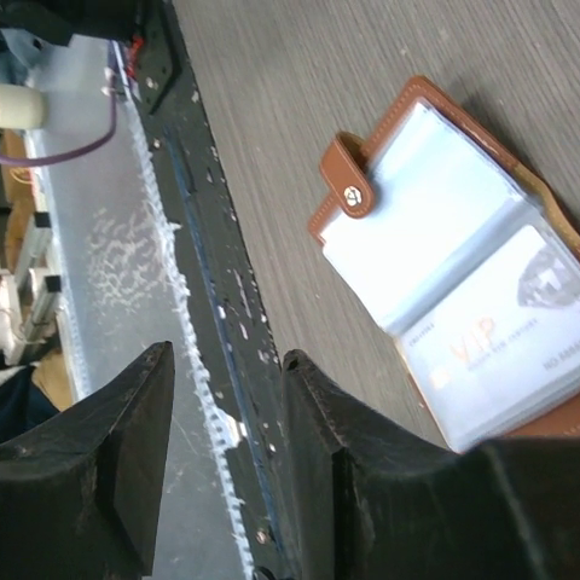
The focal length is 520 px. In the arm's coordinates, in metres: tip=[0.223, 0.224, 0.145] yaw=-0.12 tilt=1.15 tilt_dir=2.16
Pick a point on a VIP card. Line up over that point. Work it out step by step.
VIP card: at (522, 338)
Where the gripper would land: (474, 320)
Error right in the picture ~ 0.022 m
Error up in the picture ~ -0.004 m
Picture right, in the arm's axes = (cos(yaw), sin(yaw)) = (cos(-0.12), sin(-0.12)) = (0.993, -0.120)
Picture up, in the arm's axes = (-sin(yaw), cos(yaw)) = (0.120, 0.993)
Move = error right * picture right + error up * picture up = 0.022 * (0.993, -0.120) + (-0.004) * (0.120, 0.993) = (0.021, -0.007) m
Goal = tip + move = (0.223, 0.224) + (0.021, -0.007) = (0.244, 0.217) m
Distance to move = sqrt(0.021**2 + (-0.007)**2) = 0.022 m
Lined up already (within 0.02 m)? 0.022 >= 0.02, so no
